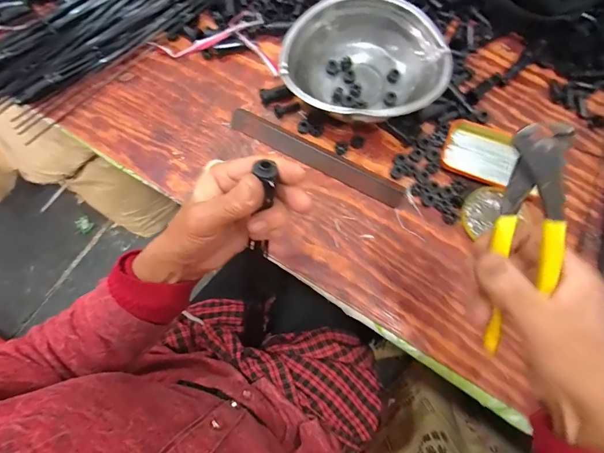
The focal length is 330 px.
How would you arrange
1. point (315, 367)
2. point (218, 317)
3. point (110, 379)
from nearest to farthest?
point (110, 379) → point (315, 367) → point (218, 317)

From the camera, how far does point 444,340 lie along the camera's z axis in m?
0.399

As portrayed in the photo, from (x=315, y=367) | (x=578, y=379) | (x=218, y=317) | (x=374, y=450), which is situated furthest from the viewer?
(x=374, y=450)

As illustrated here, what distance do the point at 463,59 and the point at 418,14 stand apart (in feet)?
0.374

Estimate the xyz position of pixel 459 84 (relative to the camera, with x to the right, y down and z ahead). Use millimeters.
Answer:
(240, -215, 501)

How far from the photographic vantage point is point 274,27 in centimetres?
53.4

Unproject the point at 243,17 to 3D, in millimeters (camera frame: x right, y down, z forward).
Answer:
(-93, -332, 523)

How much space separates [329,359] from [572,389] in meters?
0.346

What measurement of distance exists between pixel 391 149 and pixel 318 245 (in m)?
0.178

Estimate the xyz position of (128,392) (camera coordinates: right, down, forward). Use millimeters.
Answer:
(-146, 139, 278)

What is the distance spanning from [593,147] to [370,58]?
34.5 cm

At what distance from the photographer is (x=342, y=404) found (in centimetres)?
49.1

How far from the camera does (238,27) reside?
50.5cm

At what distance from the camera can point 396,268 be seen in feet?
1.411

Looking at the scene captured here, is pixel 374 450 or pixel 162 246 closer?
pixel 162 246

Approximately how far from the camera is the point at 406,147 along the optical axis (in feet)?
1.578

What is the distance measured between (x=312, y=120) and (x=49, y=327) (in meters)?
0.403

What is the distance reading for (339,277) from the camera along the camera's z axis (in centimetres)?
42.7

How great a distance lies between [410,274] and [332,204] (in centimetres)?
13.7

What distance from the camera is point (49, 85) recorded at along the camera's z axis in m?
0.505

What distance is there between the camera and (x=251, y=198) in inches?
9.11

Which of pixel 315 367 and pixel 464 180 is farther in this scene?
pixel 315 367

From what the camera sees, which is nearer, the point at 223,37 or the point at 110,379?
the point at 110,379
